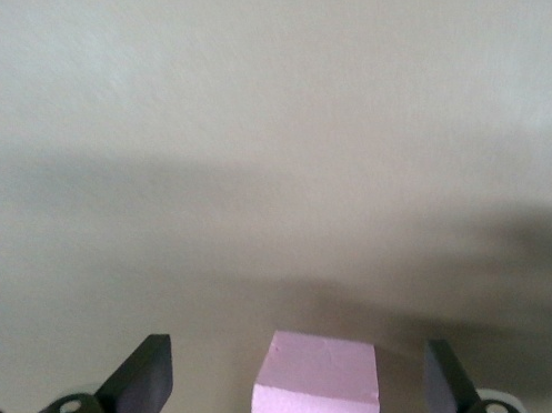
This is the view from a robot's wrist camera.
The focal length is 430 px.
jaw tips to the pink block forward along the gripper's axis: 3.4 centimetres.
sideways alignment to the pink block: Right 0.6 centimetres.
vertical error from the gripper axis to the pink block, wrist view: Down 3.2 centimetres.
